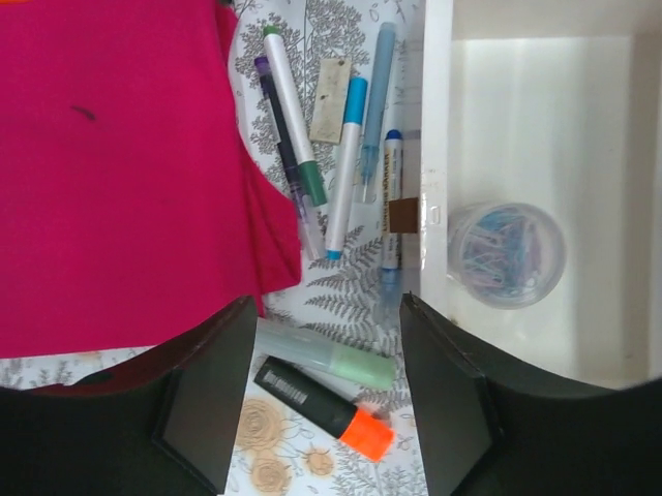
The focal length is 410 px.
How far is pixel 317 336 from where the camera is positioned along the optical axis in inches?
11.15

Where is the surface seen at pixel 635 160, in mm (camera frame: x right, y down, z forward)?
(207, -63, 273)

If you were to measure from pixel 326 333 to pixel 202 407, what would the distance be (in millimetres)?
207

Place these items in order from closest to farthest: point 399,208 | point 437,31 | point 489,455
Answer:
point 489,455 < point 437,31 < point 399,208

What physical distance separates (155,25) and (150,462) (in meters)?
0.271

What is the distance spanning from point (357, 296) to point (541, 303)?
130 mm

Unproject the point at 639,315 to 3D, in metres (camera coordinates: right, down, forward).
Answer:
(0.217, 0.044, 0.282)

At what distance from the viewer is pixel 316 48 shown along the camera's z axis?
0.904ft

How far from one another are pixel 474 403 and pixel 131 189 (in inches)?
10.33

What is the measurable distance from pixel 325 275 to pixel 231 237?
0.070m

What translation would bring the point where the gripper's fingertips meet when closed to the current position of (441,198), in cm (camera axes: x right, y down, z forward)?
(5.7, -4.7, 5.8)

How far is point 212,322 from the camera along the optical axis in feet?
0.373

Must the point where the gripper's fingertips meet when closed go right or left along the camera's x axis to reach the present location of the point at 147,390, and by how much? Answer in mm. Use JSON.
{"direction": "left", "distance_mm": 28}

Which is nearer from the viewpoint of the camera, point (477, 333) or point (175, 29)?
point (175, 29)

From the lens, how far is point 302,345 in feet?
0.890

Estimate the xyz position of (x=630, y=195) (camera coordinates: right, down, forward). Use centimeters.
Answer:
(20.5, -3.9, 27.5)

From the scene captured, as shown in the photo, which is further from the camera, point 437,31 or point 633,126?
point 633,126

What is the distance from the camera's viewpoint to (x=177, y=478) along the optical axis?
7.6 centimetres

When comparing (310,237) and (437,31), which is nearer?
(437,31)

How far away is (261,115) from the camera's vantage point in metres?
0.281

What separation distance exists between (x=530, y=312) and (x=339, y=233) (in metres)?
0.146

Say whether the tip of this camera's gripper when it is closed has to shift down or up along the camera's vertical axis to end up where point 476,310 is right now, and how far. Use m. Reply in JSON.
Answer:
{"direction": "down", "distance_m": 0.022}

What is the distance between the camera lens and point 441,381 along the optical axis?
0.095 meters

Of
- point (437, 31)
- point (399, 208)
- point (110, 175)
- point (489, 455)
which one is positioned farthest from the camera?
point (110, 175)

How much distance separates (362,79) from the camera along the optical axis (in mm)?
269

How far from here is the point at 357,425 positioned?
0.282 metres

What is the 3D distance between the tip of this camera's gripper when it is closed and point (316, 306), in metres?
0.144
